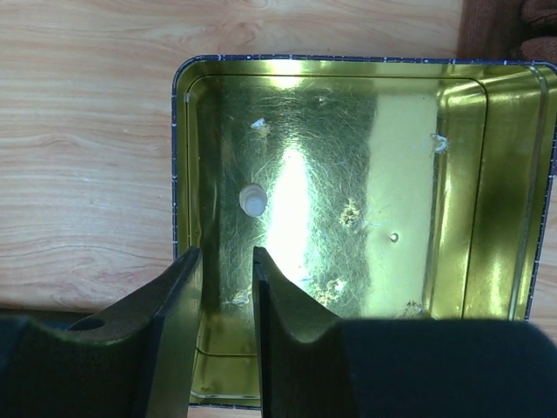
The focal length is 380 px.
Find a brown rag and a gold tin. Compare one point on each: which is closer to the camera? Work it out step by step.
Brown rag: pixel (556, 30), depth ≈ 17.8 cm
Gold tin: pixel (395, 148), depth ≈ 21.6 cm
Comparison: 17.8 < 21.6
Closer: brown rag
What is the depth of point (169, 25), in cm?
20.3
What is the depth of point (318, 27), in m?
0.21
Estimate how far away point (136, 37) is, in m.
0.20
